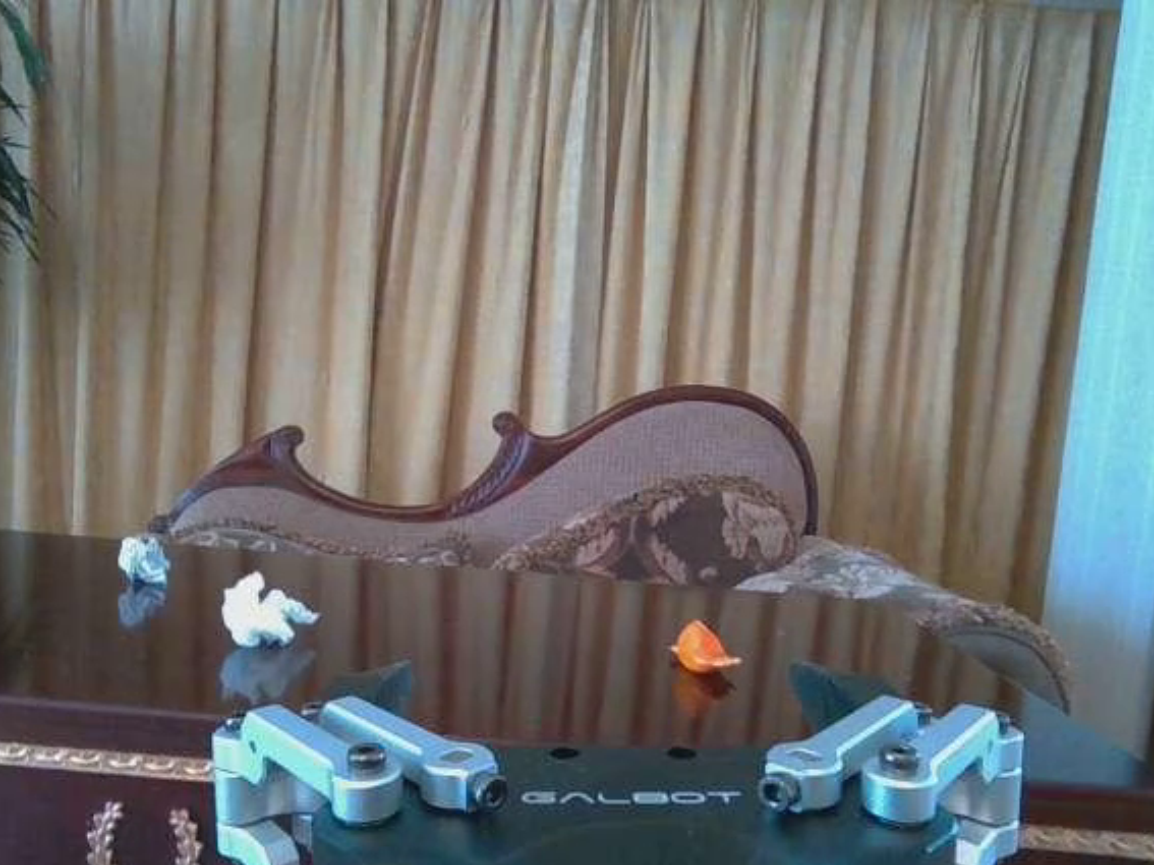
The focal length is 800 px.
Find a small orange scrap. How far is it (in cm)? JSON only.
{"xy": [699, 650], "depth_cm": 57.7}
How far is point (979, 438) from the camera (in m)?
2.651
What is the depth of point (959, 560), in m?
2.649
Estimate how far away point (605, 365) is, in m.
2.598
